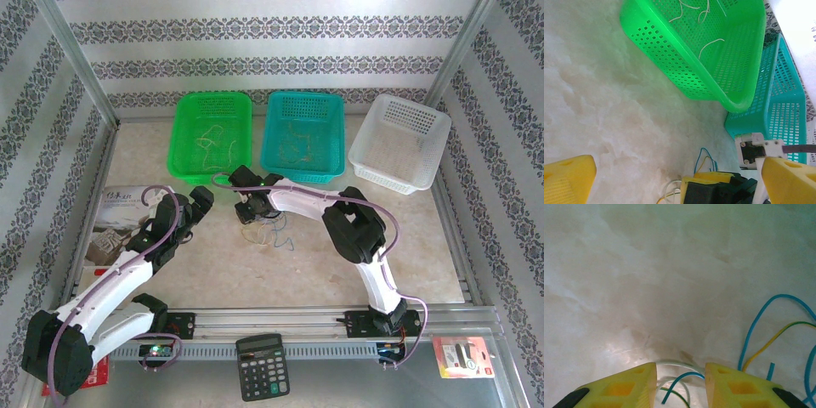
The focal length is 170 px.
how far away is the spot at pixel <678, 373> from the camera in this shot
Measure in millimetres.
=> Roughly 115mm.
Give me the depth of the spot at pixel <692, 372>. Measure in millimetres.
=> The camera is 114mm from the spot at pixel <692, 372>.
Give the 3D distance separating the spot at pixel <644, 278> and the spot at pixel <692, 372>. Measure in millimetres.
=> They're about 71mm apart.
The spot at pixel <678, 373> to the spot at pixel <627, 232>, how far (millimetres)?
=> Somewhere around 100mm.
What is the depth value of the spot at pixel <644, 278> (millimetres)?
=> It's roughly 110mm from the lens.
